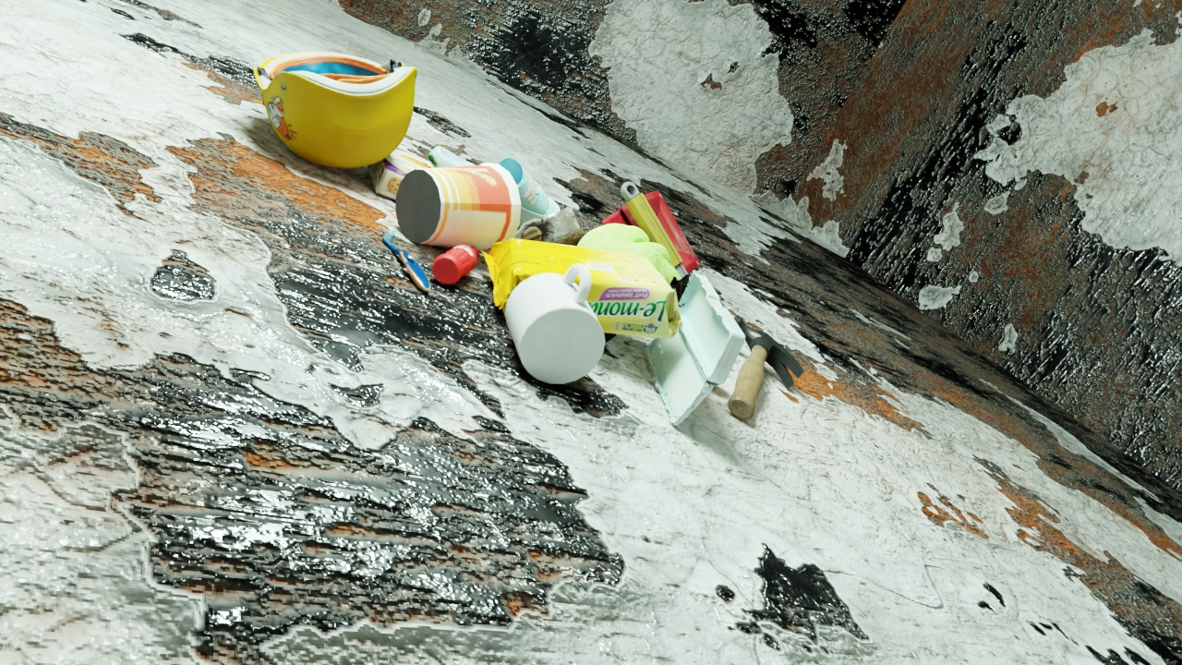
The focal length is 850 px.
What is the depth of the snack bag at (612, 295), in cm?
106.6
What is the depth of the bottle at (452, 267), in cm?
105.0
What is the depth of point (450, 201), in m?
1.054
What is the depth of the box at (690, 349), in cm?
102.8
